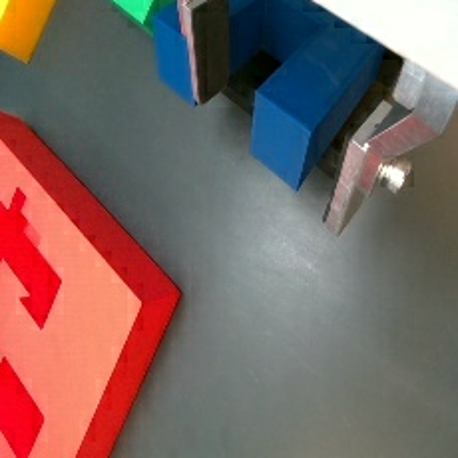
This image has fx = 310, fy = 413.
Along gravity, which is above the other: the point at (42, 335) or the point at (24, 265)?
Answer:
point at (42, 335)
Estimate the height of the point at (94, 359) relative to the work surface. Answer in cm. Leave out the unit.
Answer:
5.4
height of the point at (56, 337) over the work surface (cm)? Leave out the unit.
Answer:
5.4
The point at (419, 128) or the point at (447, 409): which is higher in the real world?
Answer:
point at (419, 128)
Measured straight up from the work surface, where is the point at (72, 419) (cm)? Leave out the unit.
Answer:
5.4
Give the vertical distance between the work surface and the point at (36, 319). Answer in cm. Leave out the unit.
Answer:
5.1
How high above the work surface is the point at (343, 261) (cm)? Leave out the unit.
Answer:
0.0
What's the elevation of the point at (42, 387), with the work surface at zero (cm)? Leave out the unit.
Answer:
5.4
